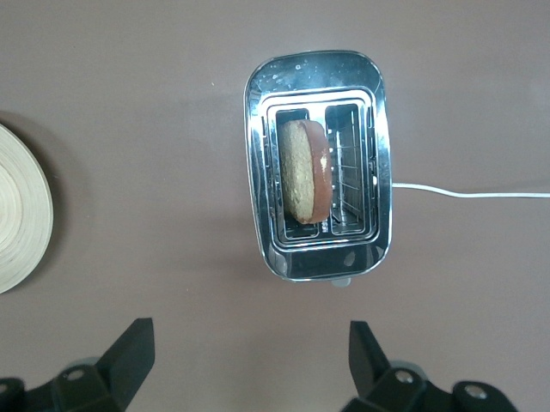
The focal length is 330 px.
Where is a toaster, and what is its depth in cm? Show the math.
Location: (333, 89)
Endpoints: (309, 51), (329, 280)
Size in pixels = √((329 − 309)² + (280 − 51)²) = 230 px
True size ≈ 24.9 cm
Distance from the camera = focal length × true size ÷ size in pixels = 330 × 24.9 ÷ 230 = 35.7 cm
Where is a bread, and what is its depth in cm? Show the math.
Location: (306, 175)
Endpoints: (301, 120), (310, 222)
Size in pixels = √((310 − 301)² + (222 − 120)²) = 102 px
True size ≈ 10.0 cm
Distance from the camera = focal length × true size ÷ size in pixels = 330 × 10.0 ÷ 102 = 32.4 cm
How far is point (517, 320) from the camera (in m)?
0.594
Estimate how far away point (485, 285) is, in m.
0.582
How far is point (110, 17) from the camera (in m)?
0.496
